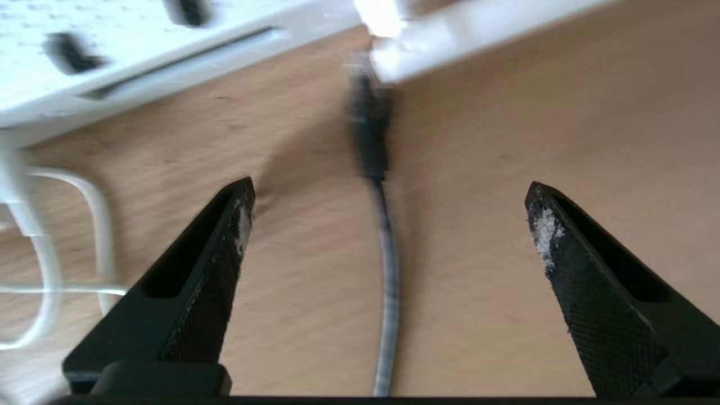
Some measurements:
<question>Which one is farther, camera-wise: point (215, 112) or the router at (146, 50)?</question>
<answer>point (215, 112)</answer>
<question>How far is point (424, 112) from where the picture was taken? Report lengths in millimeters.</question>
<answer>128 mm</answer>
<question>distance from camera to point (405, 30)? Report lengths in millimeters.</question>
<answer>99 mm</answer>
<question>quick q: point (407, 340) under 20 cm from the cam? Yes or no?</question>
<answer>yes</answer>
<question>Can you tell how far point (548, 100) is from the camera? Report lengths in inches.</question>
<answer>5.2 in</answer>
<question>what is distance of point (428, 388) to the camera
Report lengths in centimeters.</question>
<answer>13.8 cm</answer>
